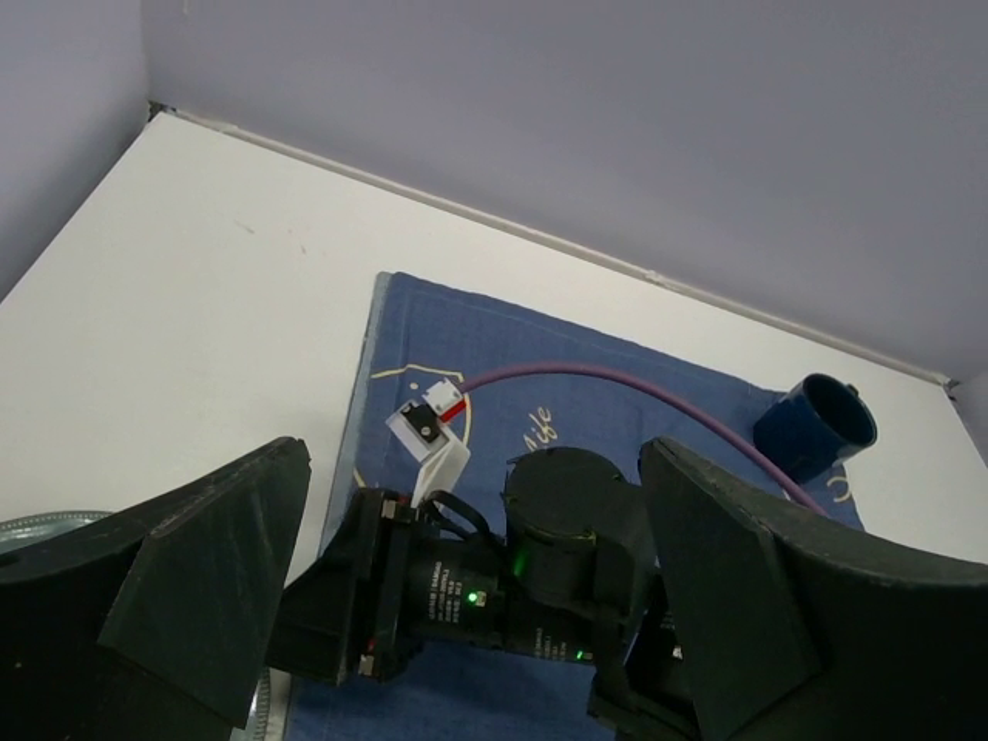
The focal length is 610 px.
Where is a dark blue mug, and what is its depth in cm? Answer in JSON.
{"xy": [822, 423], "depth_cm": 57.9}
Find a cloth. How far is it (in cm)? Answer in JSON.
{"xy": [429, 331], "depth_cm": 56.0}
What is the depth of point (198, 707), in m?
0.096
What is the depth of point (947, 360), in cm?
89.2
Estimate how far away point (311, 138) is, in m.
0.670
